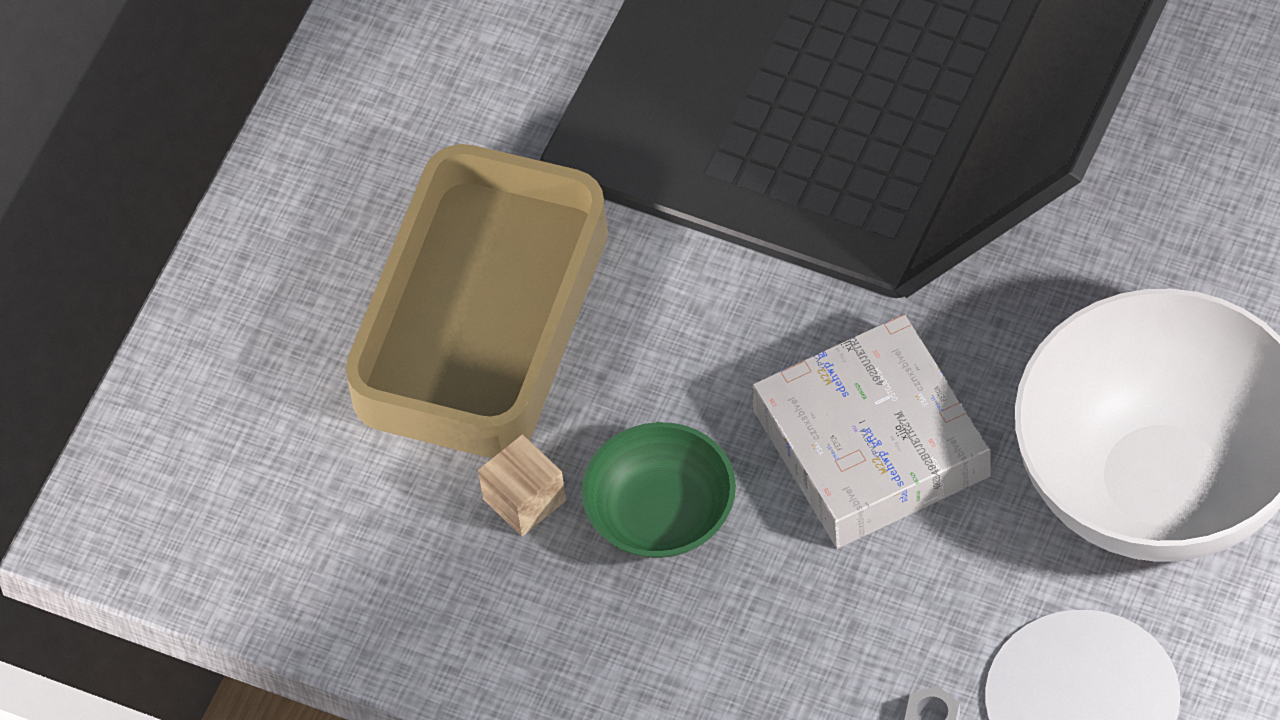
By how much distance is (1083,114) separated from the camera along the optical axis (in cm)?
267.2

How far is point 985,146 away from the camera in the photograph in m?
2.810

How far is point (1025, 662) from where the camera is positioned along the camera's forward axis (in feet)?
8.839

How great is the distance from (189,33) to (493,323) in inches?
15.79

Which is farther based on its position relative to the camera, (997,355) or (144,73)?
(144,73)

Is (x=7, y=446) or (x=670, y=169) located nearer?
(x=670, y=169)

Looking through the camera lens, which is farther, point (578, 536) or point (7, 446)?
point (7, 446)

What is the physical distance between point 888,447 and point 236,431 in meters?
0.349

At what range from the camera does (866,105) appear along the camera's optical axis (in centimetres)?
286.7

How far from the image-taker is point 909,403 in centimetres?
274.8

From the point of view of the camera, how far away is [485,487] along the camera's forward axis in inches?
108.34

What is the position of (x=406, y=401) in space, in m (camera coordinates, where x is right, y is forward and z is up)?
(-0.123, 2.765, -0.022)

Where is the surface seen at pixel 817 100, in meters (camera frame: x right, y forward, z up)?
(0.097, 2.871, 0.141)

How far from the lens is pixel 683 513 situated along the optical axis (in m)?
2.752

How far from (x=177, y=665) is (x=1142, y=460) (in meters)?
0.931

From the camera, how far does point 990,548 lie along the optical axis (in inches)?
107.65

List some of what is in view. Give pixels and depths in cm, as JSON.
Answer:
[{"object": "tray", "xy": [477, 300], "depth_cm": 282.9}, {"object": "bowl", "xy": [1155, 423], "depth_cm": 276.2}]

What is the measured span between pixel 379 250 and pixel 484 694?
0.916ft
